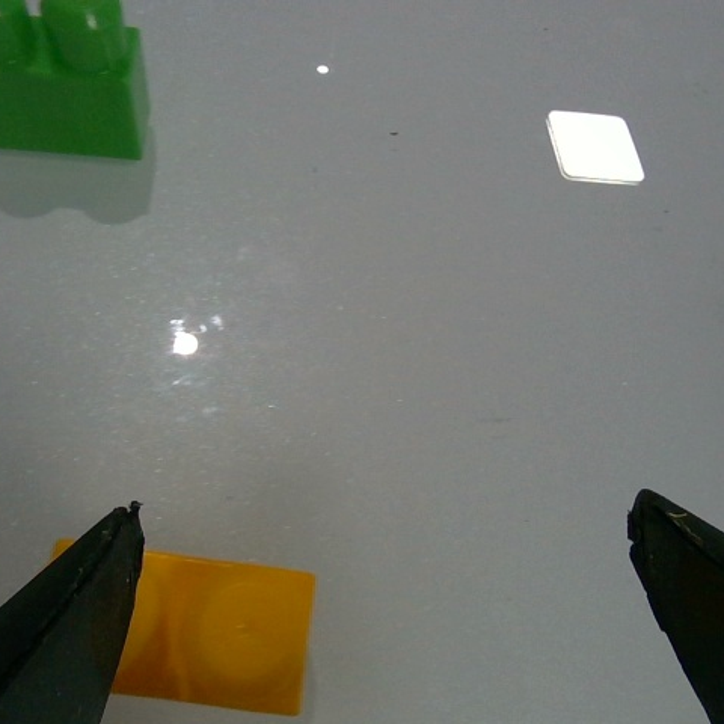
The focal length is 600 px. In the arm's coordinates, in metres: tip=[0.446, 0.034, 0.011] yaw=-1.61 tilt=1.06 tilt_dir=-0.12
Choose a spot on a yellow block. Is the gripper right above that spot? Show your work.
Yellow block: at (217, 634)
Spot straight below the gripper: (292, 596)
Gap right in the image ≈ -0.022 m
Gap up in the image ≈ -0.019 m
Image right, in the arm's axes = (cos(yaw), sin(yaw)) = (cos(-1.61), sin(-1.61)) = (-0.039, -0.999)
Image up, in the arm's axes = (-sin(yaw), cos(yaw)) = (0.999, -0.039)
Move = gap right × image right + gap up × image up = -0.022 × (-0.039, -0.999) + (-0.019) × (0.999, -0.039) = (-0.018, 0.023) m
New position = tip + move = (0.446, 0.034) + (-0.018, 0.023) = (0.428, 0.057) m
Length of the move = √((-0.018)² + 0.023²) = 0.029 m
Lined up (within 0.02 m)? 0.029 ≥ 0.02, so no
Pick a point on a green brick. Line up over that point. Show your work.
Green brick: at (52, 83)
Spot straight below the gripper: (292, 596)
Gap right in the image ≈ -0.096 m
Gap up in the image ≈ 0.159 m
Image right, in the arm's axes = (cos(yaw), sin(yaw)) = (cos(-1.61), sin(-1.61)) = (-0.039, -0.999)
Image up, in the arm's axes = (-sin(yaw), cos(yaw)) = (0.999, -0.039)
Move = gap right × image right + gap up × image up = -0.096 × (-0.039, -0.999) + 0.159 × (0.999, -0.039) = (0.163, 0.090) m
New position = tip + move = (0.446, 0.034) + (0.163, 0.090) = (0.609, 0.124) m
Length of the move = √(0.163² + 0.090²) = 0.186 m
Lined up before the move (within 0.02 m)? 0.186 ≥ 0.02, so no
